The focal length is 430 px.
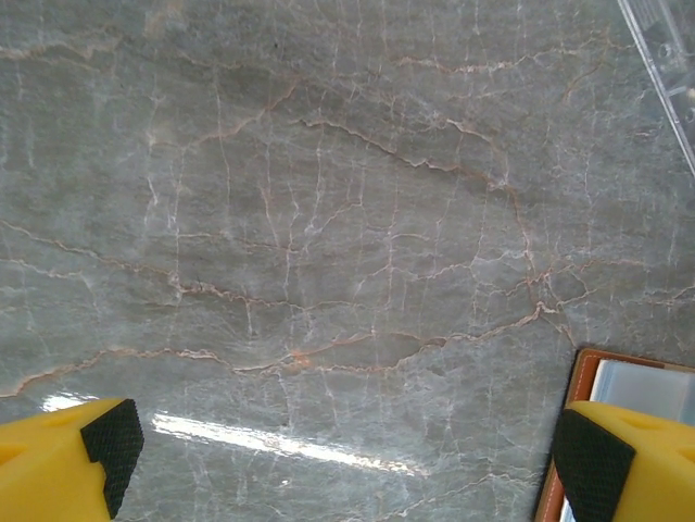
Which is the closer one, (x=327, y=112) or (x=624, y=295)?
(x=327, y=112)

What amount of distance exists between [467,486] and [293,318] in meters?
0.129

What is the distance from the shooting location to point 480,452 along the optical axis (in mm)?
217

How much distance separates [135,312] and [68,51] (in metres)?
0.097

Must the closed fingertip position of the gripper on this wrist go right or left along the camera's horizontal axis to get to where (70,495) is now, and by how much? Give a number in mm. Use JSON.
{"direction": "left", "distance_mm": 47}

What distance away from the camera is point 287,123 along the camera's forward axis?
0.565ft

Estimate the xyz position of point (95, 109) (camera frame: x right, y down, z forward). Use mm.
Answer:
(-90, -55, 154)

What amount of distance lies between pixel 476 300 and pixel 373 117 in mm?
98

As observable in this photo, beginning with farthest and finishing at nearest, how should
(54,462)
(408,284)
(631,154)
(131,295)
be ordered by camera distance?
1. (631,154)
2. (408,284)
3. (131,295)
4. (54,462)

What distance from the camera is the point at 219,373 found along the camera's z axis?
0.581ft

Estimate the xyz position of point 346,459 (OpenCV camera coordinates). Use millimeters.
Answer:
(2, 91, 197)

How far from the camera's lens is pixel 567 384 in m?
0.226

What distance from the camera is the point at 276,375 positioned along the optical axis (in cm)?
18.4

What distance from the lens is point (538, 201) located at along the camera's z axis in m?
0.208

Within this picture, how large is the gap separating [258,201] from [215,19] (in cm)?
7.0

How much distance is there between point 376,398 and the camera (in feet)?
0.647

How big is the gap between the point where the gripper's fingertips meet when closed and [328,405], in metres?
0.103

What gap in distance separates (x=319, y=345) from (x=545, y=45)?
174 millimetres

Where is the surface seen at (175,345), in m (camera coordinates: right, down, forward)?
(-0.067, 0.033, 0.171)

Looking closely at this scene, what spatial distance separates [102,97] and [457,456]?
0.222m

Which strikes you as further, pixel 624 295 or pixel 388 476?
pixel 624 295

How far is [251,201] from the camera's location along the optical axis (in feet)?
0.565

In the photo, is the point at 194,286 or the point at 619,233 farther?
the point at 619,233

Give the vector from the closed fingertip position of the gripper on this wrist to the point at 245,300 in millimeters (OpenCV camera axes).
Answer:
(-41, -19, 83)

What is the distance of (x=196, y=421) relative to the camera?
17.7 centimetres

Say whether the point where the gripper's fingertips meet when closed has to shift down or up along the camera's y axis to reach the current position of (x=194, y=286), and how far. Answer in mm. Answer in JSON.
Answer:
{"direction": "up", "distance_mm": 25}

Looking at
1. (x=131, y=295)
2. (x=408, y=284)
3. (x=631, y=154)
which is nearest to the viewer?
(x=131, y=295)
